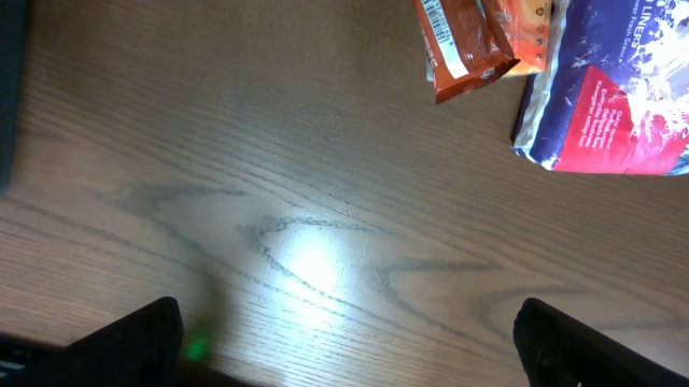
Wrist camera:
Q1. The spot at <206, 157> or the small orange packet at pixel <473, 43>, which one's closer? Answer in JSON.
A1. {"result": "small orange packet at pixel <473, 43>"}

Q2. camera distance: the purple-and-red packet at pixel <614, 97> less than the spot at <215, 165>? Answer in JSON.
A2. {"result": true}

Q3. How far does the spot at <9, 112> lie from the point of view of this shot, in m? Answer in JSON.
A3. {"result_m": 0.253}

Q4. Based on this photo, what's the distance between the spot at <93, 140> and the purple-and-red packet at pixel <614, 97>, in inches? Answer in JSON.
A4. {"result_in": 13.9}

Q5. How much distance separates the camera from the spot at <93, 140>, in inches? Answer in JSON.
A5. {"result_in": 10.3}

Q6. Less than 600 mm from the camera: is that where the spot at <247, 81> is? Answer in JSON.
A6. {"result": true}

